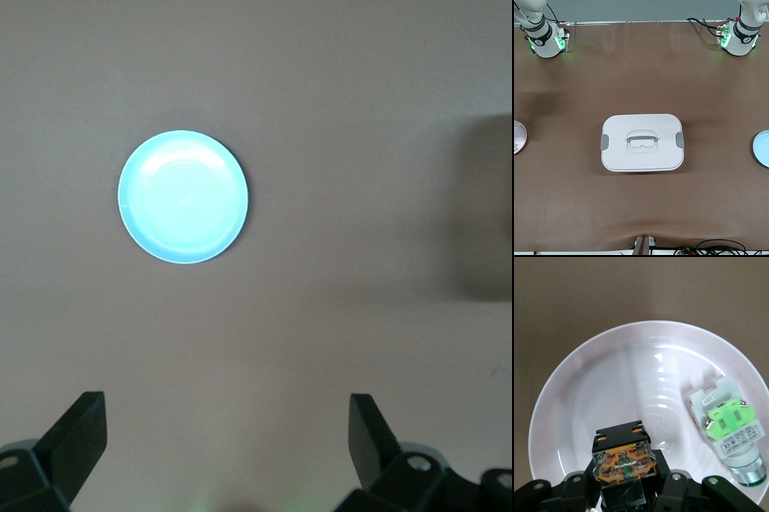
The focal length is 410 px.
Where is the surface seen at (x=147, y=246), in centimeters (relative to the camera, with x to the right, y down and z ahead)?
(-15.7, -1.3, 60.0)

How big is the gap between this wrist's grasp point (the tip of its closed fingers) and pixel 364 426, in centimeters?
5.9

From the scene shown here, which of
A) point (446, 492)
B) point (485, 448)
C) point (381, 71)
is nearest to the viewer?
point (446, 492)

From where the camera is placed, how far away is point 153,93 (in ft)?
1.887

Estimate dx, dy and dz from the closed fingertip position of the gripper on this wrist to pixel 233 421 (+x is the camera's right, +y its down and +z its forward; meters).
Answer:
(-0.025, 0.201, 0.492)

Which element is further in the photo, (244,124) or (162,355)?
(162,355)

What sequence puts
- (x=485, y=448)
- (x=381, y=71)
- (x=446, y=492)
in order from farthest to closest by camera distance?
1. (x=485, y=448)
2. (x=381, y=71)
3. (x=446, y=492)

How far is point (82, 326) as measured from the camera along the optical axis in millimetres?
645

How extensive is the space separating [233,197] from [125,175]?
155mm

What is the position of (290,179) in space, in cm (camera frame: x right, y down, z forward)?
(4.9, -10.7, 58.3)

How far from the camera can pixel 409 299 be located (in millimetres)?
602

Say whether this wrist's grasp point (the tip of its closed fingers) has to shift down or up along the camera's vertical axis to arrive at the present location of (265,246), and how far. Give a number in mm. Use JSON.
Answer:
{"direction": "up", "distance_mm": 77}

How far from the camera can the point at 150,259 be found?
2.029ft

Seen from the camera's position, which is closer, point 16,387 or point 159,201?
point 159,201

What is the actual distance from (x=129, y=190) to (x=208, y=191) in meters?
0.114

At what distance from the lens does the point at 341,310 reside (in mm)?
611

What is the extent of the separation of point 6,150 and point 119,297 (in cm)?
27.1

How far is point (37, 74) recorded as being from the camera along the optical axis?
58.2 cm

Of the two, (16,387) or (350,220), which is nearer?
(350,220)

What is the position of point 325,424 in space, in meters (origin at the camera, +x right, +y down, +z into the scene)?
(0.110, 0.264, 0.645)

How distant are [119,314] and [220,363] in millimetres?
174

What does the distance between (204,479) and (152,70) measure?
2.101ft

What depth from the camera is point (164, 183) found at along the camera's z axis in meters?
0.592

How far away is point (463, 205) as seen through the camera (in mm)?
573

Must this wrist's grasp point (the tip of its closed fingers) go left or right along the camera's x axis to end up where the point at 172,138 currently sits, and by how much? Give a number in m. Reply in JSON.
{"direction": "left", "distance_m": 0.105}

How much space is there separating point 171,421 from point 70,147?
451mm

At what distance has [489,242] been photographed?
1.901ft
